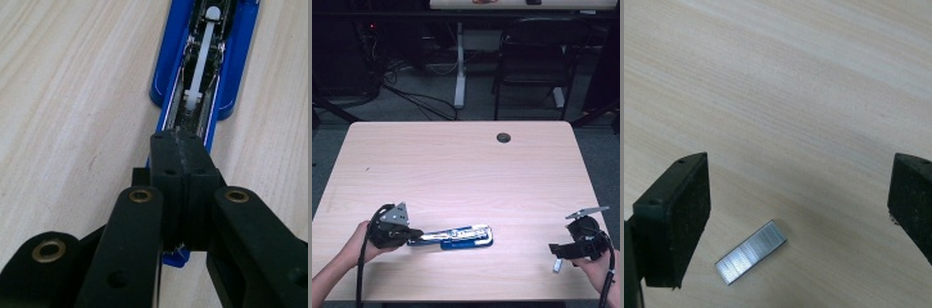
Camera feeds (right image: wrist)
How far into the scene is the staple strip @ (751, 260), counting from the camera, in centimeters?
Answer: About 13.9cm.
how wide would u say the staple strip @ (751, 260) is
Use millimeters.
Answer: About 12mm.
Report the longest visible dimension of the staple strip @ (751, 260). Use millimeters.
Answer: About 36mm.
